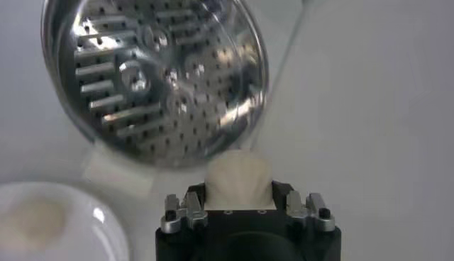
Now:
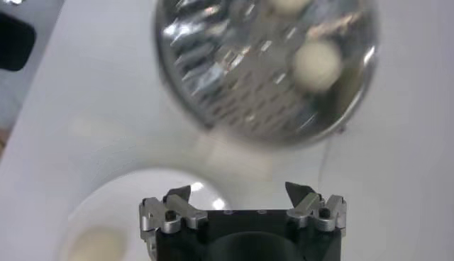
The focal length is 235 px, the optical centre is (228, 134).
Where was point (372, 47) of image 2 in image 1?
[262, 92]
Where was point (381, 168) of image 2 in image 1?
hidden
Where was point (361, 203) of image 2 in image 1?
hidden
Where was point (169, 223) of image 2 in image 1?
on the gripper
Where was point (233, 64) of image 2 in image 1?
[136, 87]
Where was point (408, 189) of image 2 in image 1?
hidden
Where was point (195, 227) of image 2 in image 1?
on the gripper
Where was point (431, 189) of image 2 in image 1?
hidden
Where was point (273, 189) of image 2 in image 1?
hidden
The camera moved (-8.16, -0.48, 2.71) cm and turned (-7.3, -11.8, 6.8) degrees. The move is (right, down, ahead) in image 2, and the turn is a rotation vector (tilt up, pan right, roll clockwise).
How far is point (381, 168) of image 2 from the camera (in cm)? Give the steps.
Same point in image 1: hidden, so can't triangulate
Estimated depth ≈ 50.9 cm
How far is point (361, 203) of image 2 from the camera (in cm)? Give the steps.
Same point in image 1: hidden, so can't triangulate
Estimated depth ≈ 51.0 cm
